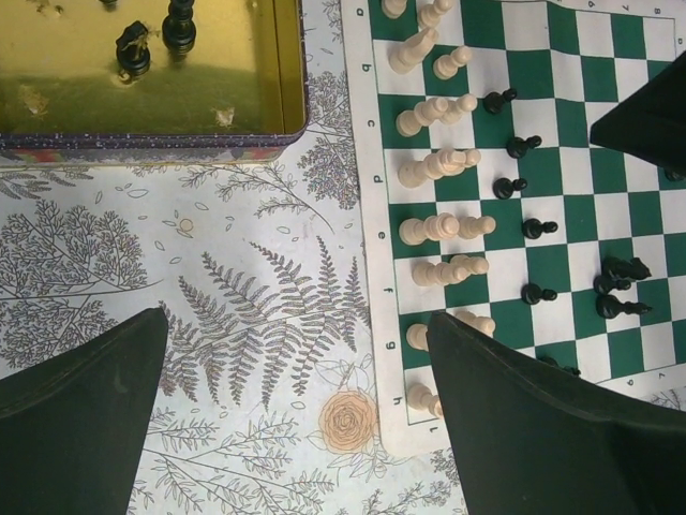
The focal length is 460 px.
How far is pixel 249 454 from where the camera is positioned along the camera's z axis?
0.27 metres

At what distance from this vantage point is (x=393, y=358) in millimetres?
308

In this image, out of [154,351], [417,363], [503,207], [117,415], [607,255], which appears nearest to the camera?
[117,415]

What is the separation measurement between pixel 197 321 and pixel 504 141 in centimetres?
25.2

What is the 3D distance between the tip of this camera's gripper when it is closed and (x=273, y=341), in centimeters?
13.7

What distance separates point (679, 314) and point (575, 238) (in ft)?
0.43

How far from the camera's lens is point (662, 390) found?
40.2cm

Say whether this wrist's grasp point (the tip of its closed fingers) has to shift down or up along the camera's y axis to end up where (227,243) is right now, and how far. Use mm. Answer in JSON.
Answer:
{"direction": "up", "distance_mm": 29}

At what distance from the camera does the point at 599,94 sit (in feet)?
1.27

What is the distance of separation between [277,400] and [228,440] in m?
0.04

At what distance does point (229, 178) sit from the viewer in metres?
0.27

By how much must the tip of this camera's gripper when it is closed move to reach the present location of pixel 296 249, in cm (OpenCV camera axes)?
(-1.5, -2.5, 13.8)

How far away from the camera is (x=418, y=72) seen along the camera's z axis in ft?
1.06

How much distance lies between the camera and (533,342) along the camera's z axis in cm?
35.2

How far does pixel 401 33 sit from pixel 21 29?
9.06 inches

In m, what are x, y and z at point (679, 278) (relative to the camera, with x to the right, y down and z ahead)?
(0.286, 0.018, 0.414)

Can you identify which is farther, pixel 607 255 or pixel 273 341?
pixel 607 255

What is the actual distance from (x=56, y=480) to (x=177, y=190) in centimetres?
20.4

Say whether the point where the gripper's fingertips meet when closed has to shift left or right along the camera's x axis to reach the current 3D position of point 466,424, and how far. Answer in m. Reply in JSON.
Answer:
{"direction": "right", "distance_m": 0.045}

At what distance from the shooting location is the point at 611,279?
0.38 metres

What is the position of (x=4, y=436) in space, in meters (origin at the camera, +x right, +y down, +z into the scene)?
(-0.050, 0.026, 0.063)

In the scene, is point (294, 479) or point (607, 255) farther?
point (607, 255)

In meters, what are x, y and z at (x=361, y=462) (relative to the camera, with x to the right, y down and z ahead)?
(0.012, 0.133, 0.298)

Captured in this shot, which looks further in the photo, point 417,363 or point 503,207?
point 503,207

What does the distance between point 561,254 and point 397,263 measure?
141mm

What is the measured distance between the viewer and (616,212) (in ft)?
1.28

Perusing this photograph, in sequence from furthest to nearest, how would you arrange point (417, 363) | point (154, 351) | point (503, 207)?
point (503, 207) > point (417, 363) > point (154, 351)
